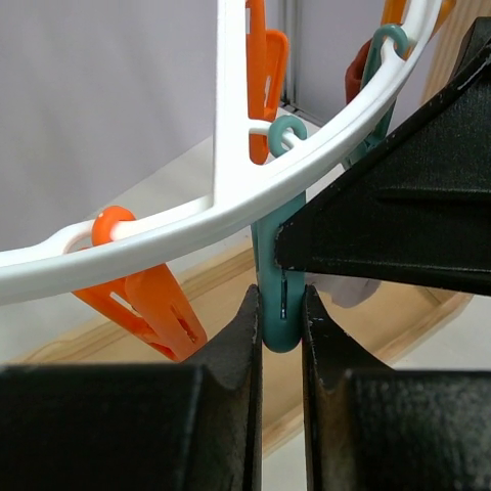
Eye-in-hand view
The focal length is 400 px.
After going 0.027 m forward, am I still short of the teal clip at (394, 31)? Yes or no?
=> Yes.
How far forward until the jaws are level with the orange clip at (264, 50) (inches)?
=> 2.9
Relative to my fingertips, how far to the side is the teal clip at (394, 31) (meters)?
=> 0.033 to the right
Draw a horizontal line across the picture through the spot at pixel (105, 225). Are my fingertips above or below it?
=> Below.
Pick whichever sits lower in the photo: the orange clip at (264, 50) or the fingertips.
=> The fingertips.
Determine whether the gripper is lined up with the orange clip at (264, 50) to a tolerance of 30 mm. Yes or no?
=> No.
